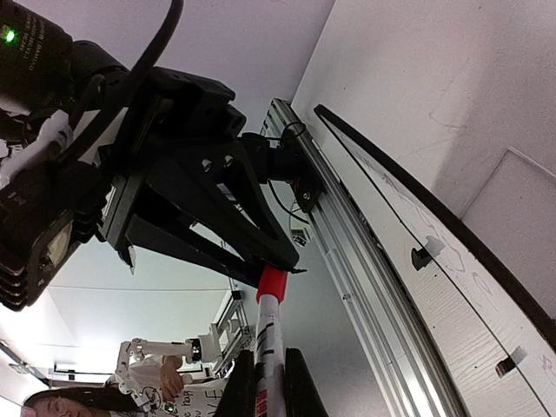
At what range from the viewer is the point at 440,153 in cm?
31.2

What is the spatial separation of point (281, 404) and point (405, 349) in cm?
32.9

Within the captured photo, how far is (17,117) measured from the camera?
120mm

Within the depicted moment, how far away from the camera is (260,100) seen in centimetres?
66.6

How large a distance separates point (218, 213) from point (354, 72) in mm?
437

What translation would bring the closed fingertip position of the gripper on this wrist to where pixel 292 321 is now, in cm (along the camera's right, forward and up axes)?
(4.1, 50.4, -18.5)

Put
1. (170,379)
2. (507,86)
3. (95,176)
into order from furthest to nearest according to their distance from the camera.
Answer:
(170,379) → (507,86) → (95,176)

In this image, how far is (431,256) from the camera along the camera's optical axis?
0.982 feet

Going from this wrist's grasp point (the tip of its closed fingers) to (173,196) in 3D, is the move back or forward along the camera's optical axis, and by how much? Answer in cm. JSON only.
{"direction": "forward", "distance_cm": 3.3}

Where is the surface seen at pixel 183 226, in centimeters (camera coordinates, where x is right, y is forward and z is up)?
(-4.3, 14.1, -0.8)

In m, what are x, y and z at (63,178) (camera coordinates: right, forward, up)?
(-0.066, 0.079, 0.010)

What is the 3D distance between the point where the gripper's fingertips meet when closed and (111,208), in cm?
10.8

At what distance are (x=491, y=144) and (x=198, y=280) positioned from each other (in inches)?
62.64

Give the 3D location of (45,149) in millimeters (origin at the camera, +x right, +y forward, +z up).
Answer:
(-75, 78, 20)

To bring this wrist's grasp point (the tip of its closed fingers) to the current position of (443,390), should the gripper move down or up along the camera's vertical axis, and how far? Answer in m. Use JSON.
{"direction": "down", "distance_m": 0.160}

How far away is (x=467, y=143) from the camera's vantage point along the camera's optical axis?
0.906 feet

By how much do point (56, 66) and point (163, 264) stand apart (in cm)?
144.4

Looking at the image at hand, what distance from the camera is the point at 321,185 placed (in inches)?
20.38

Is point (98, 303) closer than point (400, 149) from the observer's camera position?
No

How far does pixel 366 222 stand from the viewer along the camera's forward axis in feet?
1.43

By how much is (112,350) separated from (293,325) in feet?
8.28

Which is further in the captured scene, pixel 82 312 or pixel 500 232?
pixel 82 312

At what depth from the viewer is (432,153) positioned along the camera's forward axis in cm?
32.4

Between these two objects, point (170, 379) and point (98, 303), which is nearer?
point (170, 379)

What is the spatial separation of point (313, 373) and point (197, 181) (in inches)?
20.30

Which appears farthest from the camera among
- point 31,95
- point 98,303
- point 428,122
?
point 98,303

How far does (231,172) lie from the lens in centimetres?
16.1
